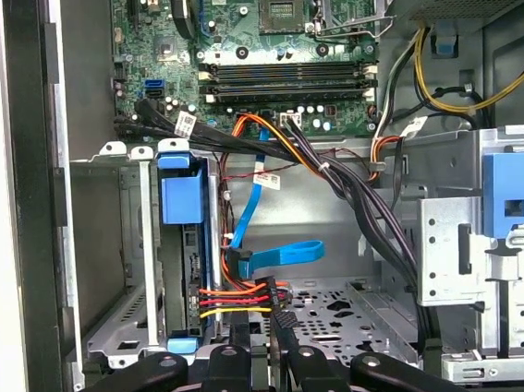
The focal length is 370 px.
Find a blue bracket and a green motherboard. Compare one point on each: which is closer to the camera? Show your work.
Blue bracket: pixel (509, 172), depth: about 19.3 cm
Green motherboard: pixel (250, 55), depth: about 34.3 cm
Depths: 19.3 < 34.3
Closer to the camera: blue bracket
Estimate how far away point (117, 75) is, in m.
0.338
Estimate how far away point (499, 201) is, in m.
0.194
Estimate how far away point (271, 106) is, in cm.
34.2
